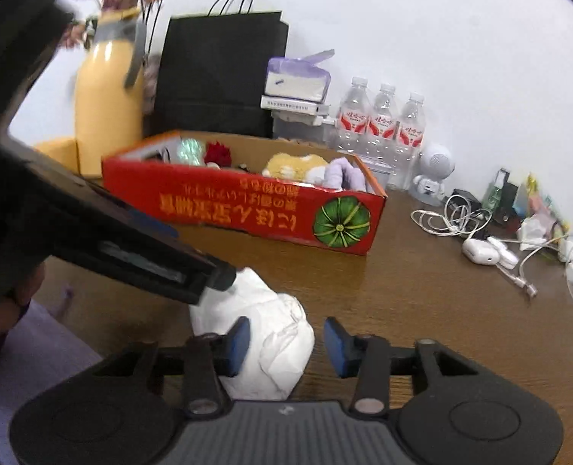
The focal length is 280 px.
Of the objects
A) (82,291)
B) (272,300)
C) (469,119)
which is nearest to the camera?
(272,300)

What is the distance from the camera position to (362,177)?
33.7 cm

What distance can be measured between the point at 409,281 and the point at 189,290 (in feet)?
0.778

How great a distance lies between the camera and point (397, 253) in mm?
326

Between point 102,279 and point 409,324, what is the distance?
0.266 metres

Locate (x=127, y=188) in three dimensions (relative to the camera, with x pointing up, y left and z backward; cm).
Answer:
(5.5, 18.4, -29.1)

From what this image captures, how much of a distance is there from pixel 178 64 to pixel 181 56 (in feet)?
0.065

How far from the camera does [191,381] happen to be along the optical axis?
6.1 centimetres

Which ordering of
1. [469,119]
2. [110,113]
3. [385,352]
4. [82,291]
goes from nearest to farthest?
[385,352], [82,291], [110,113], [469,119]

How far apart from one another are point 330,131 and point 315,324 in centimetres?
39.0

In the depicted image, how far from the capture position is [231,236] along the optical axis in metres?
0.298

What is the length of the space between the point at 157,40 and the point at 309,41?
0.354 m

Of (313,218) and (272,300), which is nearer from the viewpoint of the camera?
(272,300)

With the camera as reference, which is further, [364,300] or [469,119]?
[469,119]

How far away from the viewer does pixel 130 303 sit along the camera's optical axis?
0.189 m

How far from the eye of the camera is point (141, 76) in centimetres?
41.1

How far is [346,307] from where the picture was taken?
226 millimetres

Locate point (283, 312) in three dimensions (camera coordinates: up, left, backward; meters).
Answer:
(-0.043, 0.002, -0.149)

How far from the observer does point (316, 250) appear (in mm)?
299

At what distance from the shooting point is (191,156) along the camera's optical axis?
428mm

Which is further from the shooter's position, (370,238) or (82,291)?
(370,238)

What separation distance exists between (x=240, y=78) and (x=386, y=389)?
1.798 ft

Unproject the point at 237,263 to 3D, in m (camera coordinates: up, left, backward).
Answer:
(-0.029, 0.045, -0.257)
